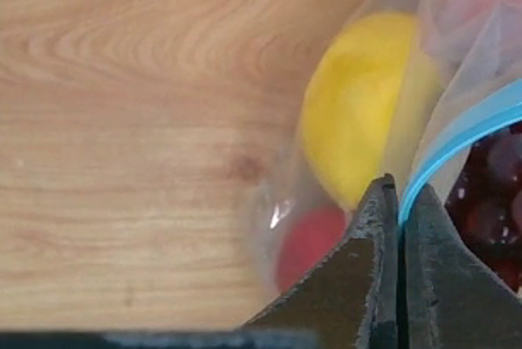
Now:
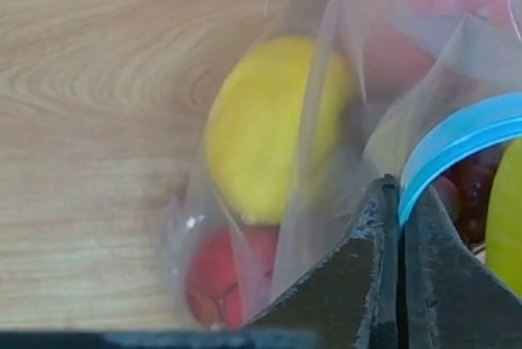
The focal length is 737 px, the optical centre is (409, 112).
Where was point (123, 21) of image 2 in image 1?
out of view
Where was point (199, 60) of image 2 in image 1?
[266, 26]
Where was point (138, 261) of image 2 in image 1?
[199, 233]
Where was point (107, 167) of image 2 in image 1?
[170, 135]
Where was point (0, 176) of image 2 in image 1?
[63, 141]
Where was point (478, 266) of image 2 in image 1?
on the gripper
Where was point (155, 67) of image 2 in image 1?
[221, 33]
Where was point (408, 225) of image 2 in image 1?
on the gripper
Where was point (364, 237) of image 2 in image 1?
on the gripper
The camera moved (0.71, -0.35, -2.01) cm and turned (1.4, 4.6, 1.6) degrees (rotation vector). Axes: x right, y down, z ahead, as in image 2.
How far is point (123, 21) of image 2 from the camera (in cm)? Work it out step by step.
Match in image 1: out of view, so can't triangulate
Depth ≈ 33.6 cm
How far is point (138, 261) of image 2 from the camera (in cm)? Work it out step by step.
Match in image 1: (199, 233)
Lens distortion: small
Corrected for the turn = (199, 233) rotated by (-1.4, -4.6, -1.6) degrees = (136, 262)
Parallax in x = 136 − 138 = -2 px, too small to triangulate
Depth ≈ 33.2 cm
